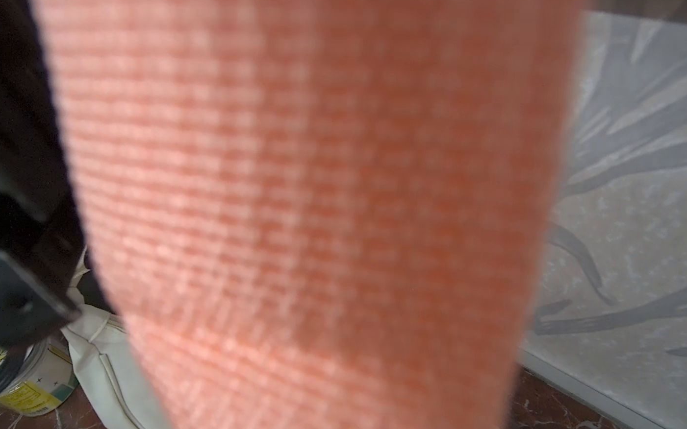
### From where this photo was taken, how far away is the surface at (x=582, y=207)? Roughly is fine.
33 cm

### Distance of the surface at (x=681, y=251) from the lens? Roughly is fine.
30 cm

### Give me the direct distance from the surface at (x=681, y=251) to the surface at (x=659, y=127). Roughly is fine.
11 cm

